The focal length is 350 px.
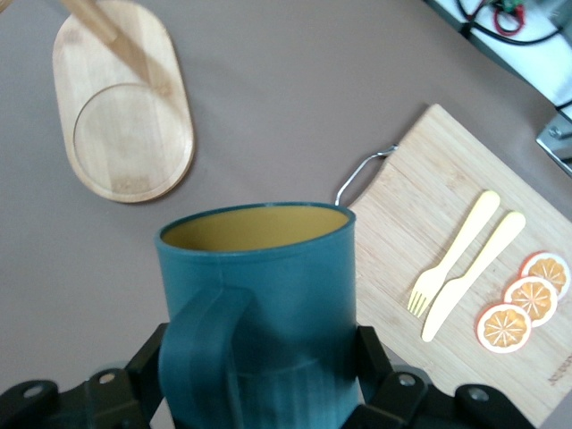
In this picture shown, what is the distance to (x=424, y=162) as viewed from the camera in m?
0.38

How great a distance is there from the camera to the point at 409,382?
10.7 cm

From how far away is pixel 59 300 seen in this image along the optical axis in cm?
38.3

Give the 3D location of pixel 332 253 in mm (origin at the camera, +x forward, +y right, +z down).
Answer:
(119, 15, 12)

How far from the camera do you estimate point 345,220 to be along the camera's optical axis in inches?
5.80

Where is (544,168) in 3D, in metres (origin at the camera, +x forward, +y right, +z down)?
(0.396, 0.295, -0.058)

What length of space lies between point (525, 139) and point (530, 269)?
147 mm

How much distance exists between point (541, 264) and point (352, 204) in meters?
0.22

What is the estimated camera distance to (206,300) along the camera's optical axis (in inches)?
4.26

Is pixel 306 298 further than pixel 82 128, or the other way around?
pixel 82 128

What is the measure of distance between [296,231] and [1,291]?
392mm

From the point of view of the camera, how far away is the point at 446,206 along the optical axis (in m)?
0.38

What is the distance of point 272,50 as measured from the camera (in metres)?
0.39

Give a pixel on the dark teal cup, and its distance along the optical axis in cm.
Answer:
(259,304), 11.3 cm

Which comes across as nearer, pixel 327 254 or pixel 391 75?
pixel 327 254

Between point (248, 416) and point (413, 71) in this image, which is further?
point (413, 71)

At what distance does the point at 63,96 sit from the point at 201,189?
17.6 cm

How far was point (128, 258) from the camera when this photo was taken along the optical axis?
1.262 ft
